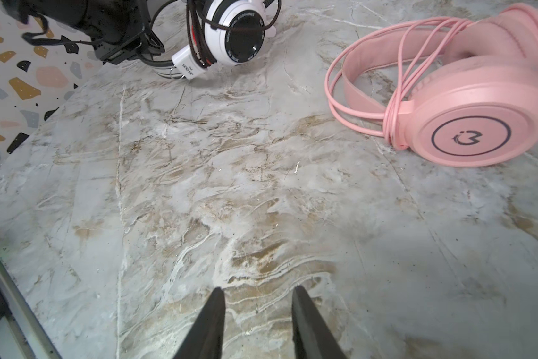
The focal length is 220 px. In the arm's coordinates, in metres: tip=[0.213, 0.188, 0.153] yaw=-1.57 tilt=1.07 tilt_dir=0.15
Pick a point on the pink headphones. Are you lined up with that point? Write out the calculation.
Pink headphones: at (484, 107)
Where the gripper would land, going straight down: (295, 313)
Gap right in the picture ≈ 0.172 m
Gap up in the picture ≈ 0.125 m
Picture right, in the arm's axes = (cos(yaw), sin(yaw)) = (cos(-1.57), sin(-1.57)) = (0.001, -1.000)
Picture up, in the arm's axes = (-sin(yaw), cos(yaw)) = (1.000, 0.001)
Move = gap right × picture right + gap up × picture up = 0.172 × (0.001, -1.000) + 0.125 × (1.000, 0.001) = (0.125, -0.172) m
Goal = tip + move = (0.213, 0.188) + (0.125, -0.172) = (0.338, 0.016) m
Distance to move = √(0.125² + (-0.172)²) = 0.213 m
Lined up (within 0.02 m)? 0.213 ≥ 0.02, so no
